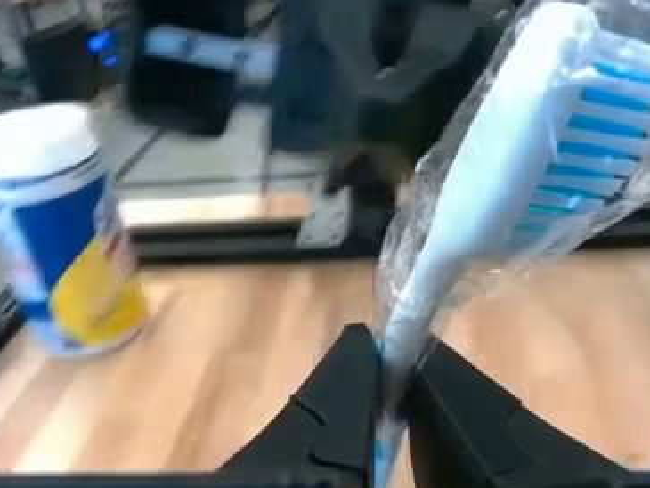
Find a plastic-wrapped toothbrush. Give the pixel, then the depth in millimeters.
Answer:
(517, 141), 79 millimeters

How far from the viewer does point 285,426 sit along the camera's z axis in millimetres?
69

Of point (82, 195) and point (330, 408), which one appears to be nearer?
point (330, 408)

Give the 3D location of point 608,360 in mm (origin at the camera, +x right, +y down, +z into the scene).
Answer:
(229, 94, 459)

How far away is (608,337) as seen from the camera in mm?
485

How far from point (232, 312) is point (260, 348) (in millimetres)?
71

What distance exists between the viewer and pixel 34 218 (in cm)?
46.0

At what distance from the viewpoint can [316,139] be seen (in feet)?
0.62

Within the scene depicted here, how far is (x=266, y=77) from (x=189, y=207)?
0.61m

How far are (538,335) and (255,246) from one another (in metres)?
0.33

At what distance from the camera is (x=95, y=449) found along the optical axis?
17.44 inches

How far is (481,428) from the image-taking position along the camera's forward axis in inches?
2.67

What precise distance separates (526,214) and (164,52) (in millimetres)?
165

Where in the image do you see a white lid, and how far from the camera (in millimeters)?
(24, 143), 440 millimeters

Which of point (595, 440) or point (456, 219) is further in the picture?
point (595, 440)

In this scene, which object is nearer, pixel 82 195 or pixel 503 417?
pixel 503 417

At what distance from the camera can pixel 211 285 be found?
638 mm

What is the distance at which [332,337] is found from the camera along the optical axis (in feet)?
1.75

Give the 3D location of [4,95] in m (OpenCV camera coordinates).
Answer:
(-2.194, -1.018, 3.975)
